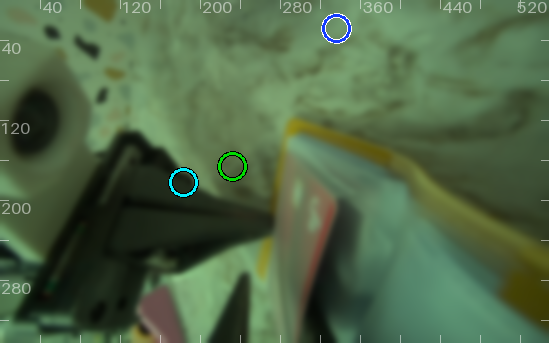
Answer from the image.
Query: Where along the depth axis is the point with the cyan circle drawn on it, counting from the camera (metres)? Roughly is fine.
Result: Around 0.11m.
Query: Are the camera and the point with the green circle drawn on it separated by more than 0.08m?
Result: Yes.
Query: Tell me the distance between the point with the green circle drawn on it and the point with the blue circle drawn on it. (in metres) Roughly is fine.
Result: It comes to 0.11m.
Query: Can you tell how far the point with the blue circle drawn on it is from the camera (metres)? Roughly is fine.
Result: I'd estimate 0.09m.
